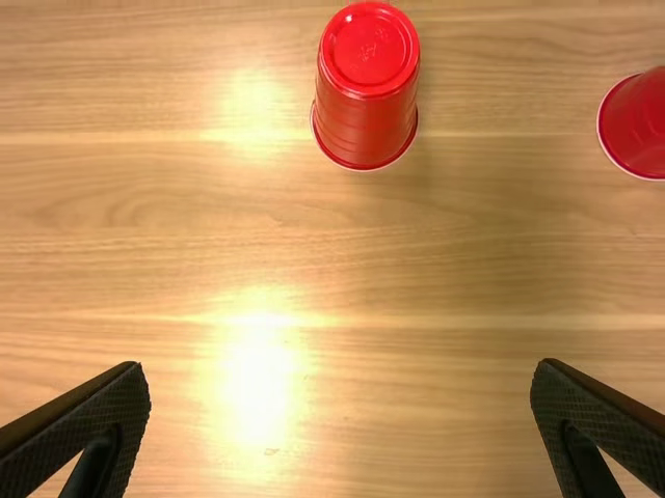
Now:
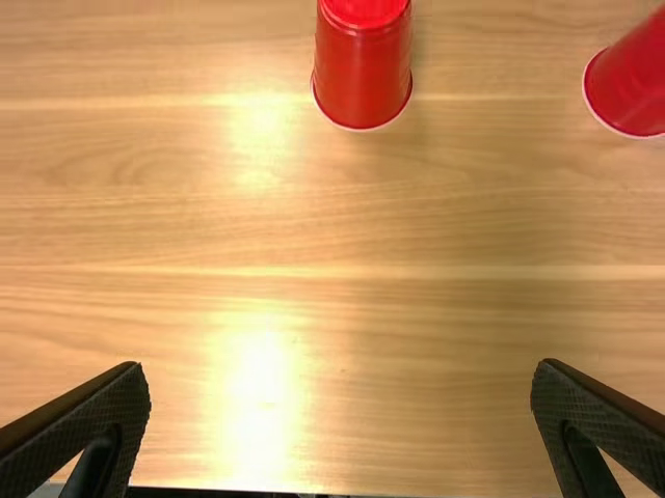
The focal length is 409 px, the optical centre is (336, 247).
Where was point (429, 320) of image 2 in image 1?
[430, 369]
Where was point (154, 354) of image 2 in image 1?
[158, 401]
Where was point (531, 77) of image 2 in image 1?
[543, 111]
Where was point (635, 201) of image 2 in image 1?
[643, 248]
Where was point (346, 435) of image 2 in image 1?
[349, 479]
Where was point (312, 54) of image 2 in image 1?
[311, 84]
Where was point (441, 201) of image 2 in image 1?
[444, 247]
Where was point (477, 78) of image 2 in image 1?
[486, 112]
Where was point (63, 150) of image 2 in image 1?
[54, 190]
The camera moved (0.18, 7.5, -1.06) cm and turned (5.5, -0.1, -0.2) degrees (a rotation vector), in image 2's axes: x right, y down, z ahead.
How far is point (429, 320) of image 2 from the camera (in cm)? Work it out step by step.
In image 1: (430, 369)
Lens distortion: small
Without the rotation = (430, 369) rotated by (-5.5, 0.1, 0.2) degrees = (433, 414)
Parallax in y = 414 - 320 = 94 px
Pixels from centre = 414 - 247 = 167 px
Depth = (focal length * move down - pixels from centre * move ahead) / parallax = (409 * 7.5 - 167 * (-1.06)) / 94 = (3067.5 - (-177.02)) / 94 = 3244.52 / 94 = 34.5 cm
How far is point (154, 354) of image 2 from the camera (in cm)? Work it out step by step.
In image 1: (158, 401)
Lens distortion: small
Without the rotation = (158, 401) rotated by (-5.5, 0.1, 0.2) degrees = (151, 447)
Parallax in y = 447 - 354 = 93 px
Pixels from centre = 447 - 247 = 200 px
Depth = (focal length * move down - pixels from centre * move ahead) / parallax = (409 * 7.5 - 200 * (-1.06)) / 93 = (3067.5 - (-212)) / 93 = 3279.5 / 93 = 35.3 cm
